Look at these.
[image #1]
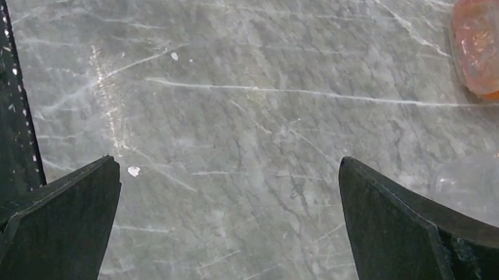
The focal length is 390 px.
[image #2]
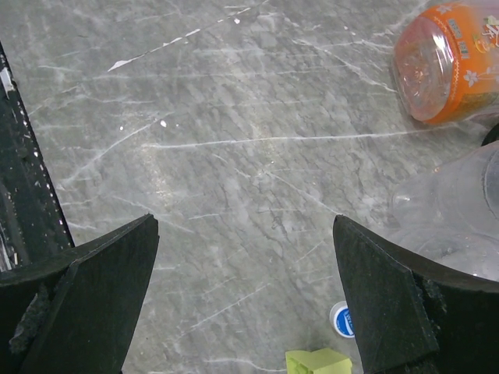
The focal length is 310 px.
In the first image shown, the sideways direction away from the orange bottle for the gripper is left.
